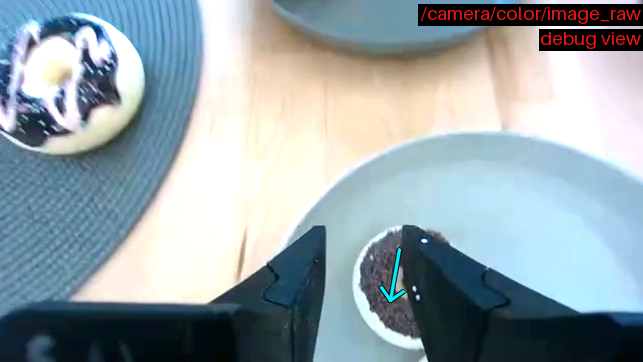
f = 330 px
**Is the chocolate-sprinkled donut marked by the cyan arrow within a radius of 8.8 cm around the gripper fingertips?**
yep

